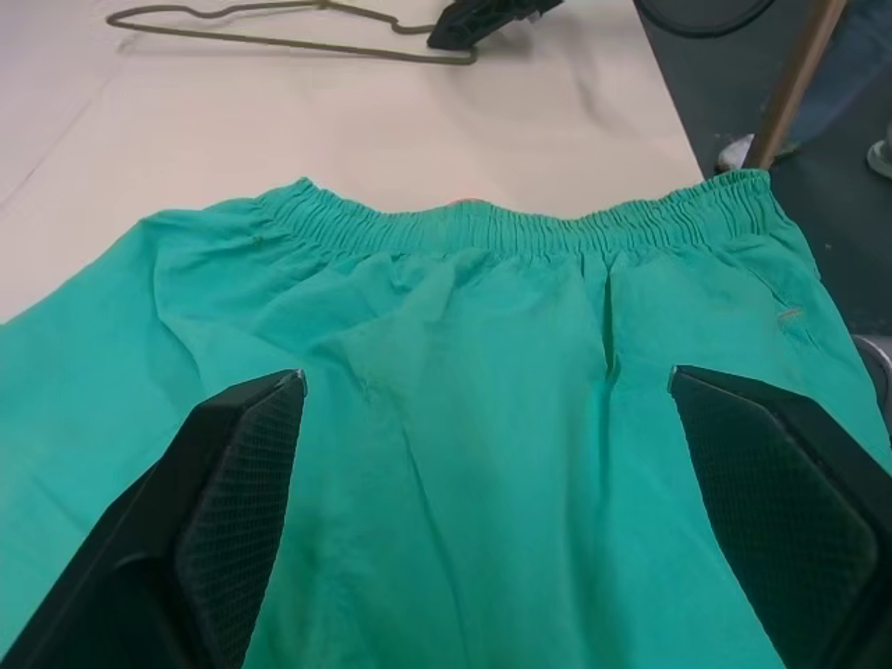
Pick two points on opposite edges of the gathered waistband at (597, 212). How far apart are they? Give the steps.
Actual size: about 20.9 cm
Edges: (271, 219), (781, 209)
Apparent size = sqrt((781 - 271)^2 + (219 - 209)^2) = 510 px
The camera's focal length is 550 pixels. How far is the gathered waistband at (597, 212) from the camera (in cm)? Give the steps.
Depth = focal length * actual size / apparent size = 550 * 20.9 / 510 = 22.5 cm
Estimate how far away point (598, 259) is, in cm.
21.4
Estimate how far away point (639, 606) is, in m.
0.141
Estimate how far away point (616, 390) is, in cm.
17.7
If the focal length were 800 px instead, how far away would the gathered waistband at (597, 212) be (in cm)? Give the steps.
Depth = focal length * actual size / apparent size = 800 * 20.9 / 510 = 32.8 cm
